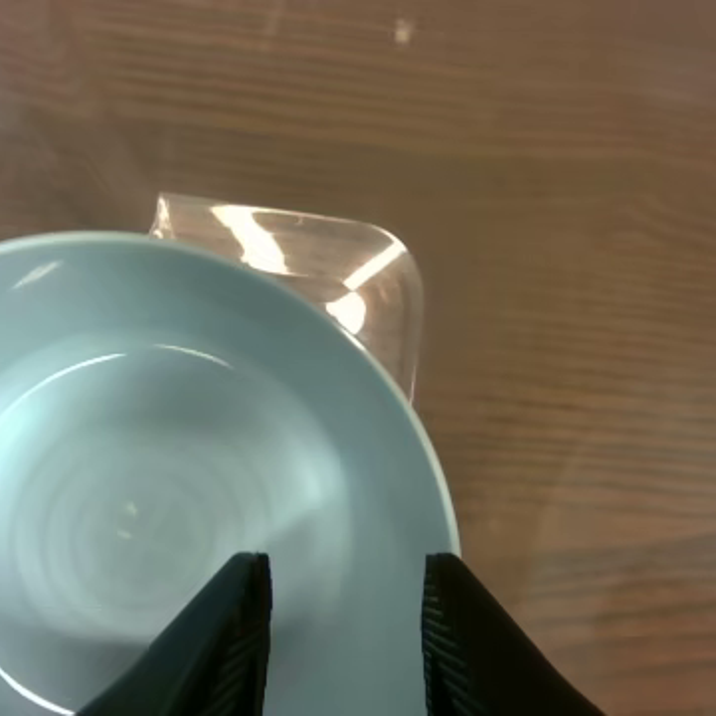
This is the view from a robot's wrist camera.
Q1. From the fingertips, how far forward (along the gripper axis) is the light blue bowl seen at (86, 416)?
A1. approximately 48 millimetres

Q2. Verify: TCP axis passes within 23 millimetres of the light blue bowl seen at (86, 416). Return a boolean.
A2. false

